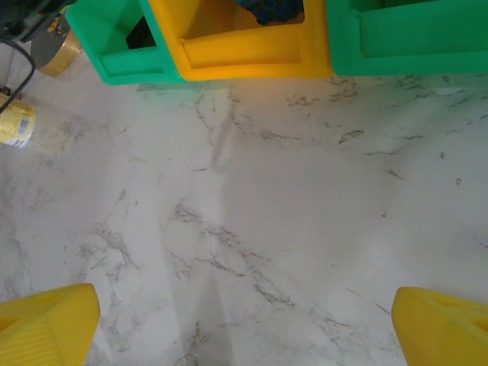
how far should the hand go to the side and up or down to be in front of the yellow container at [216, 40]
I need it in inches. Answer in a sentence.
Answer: Adjust 0.8 inches left and 3.0 inches up.
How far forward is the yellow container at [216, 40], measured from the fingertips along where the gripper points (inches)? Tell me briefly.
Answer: Around 5.5 inches to go.
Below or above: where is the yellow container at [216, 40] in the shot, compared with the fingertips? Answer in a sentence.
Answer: In the shot, the yellow container at [216, 40] is above the fingertips.
